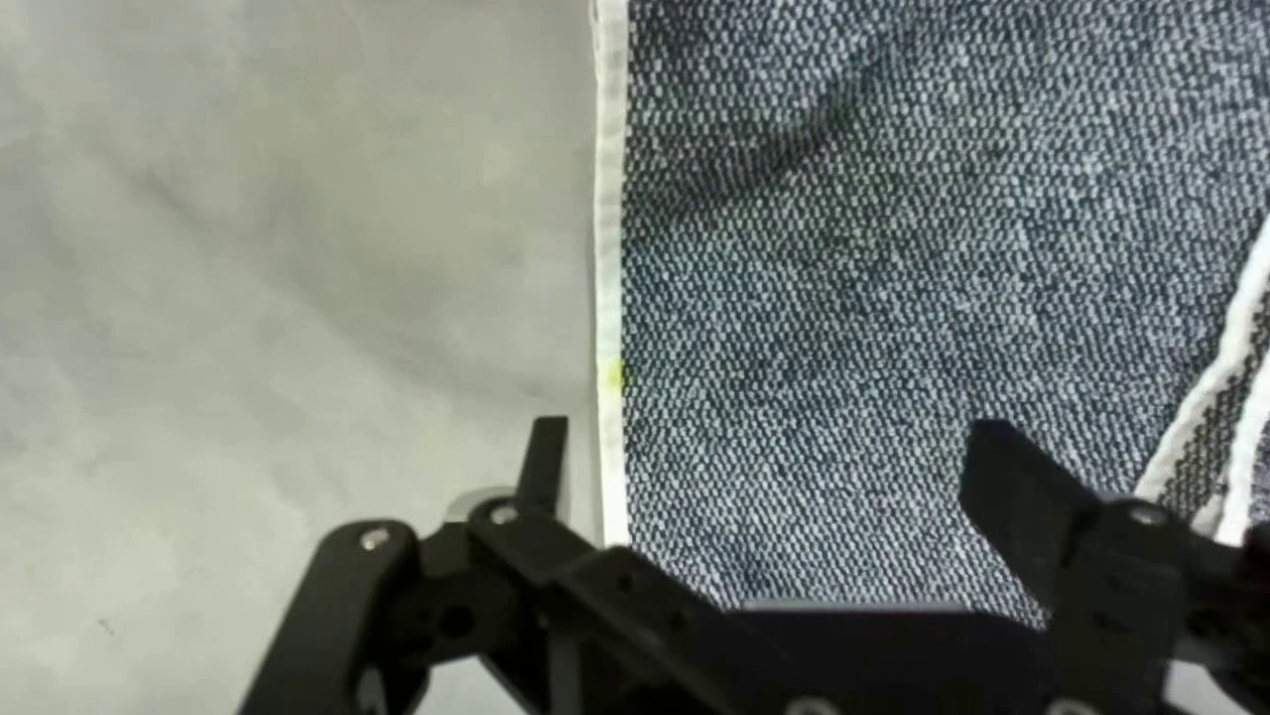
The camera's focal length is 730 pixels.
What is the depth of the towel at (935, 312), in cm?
22.2
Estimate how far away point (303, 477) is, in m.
0.268
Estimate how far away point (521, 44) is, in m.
0.220
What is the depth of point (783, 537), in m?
0.261
